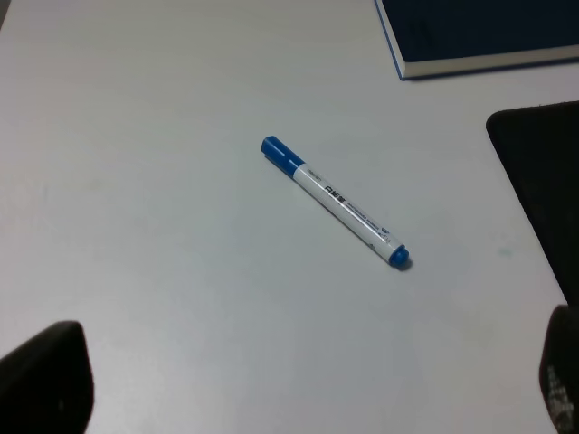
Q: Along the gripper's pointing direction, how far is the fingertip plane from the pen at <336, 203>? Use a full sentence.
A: The approach-axis offset between the TCP and the pen at <336, 203> is 25.5cm.
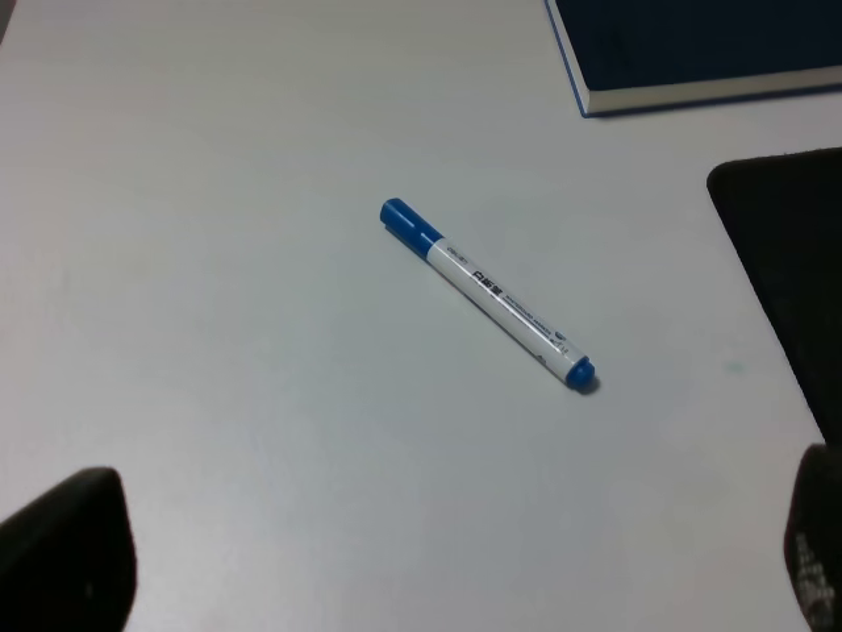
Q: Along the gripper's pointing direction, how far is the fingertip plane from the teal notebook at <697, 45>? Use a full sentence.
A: The approach-axis offset between the TCP and the teal notebook at <697, 45> is 40.6cm.
